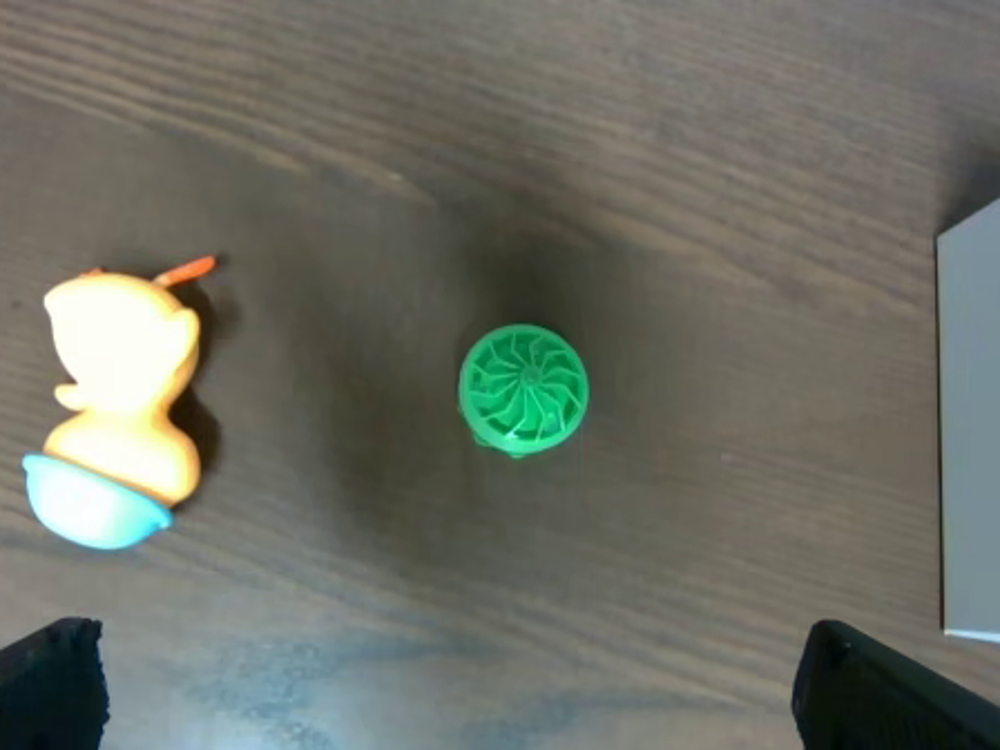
By how much, and which way, is the yellow toy near (114, 469) off to the side of the gripper? [meters]
left by 0.113

Is the green round toy near (521, 371) within a radius of 0.14 metres around the gripper fingertips?
No.

Estimate how much forward motion is left before the fingertips draw even with the yellow toy near (114, 469). [meters]
0.144

